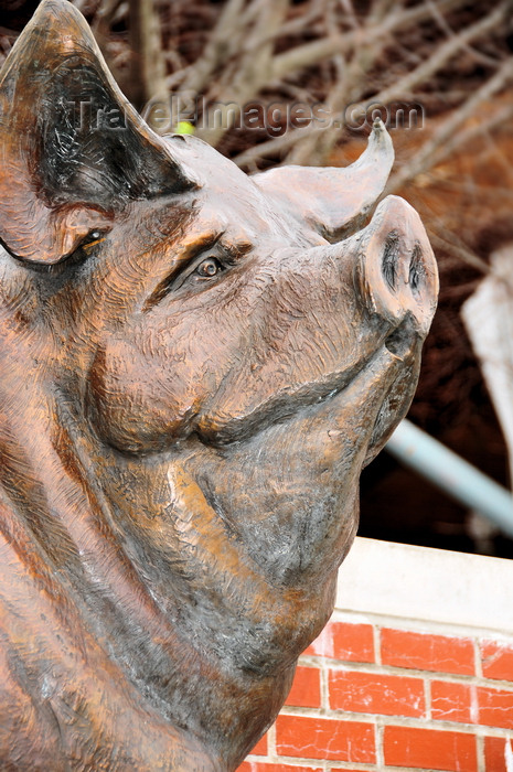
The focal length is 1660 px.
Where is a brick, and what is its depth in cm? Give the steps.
Position in the image: (326, 739)
Edge pixels: (276, 732), (374, 744)
Size in pixels = √((374 − 276)² + (744 − 732)²) = 99 px
Real size ≈ 14.0 cm
Depth = focal length × real size ÷ size in pixels = 1660 × 14.0 ÷ 99 = 234.7 cm
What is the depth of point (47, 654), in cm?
133.7
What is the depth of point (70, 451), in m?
1.406
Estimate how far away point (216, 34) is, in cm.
282.8
